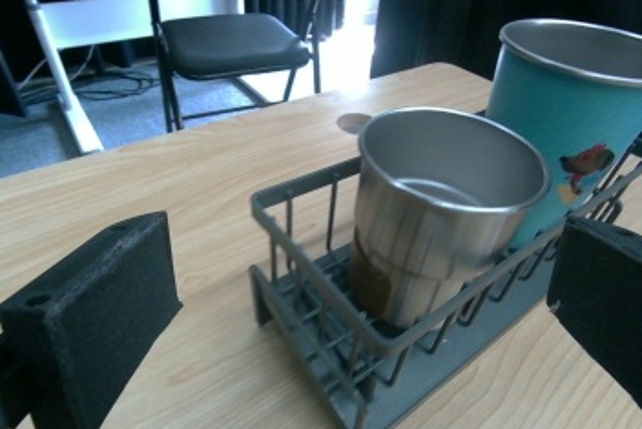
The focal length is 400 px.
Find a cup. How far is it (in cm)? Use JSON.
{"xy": [590, 77], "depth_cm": 16.1}
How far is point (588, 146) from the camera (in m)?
0.184
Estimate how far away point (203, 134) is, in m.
0.408
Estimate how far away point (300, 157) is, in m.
0.385
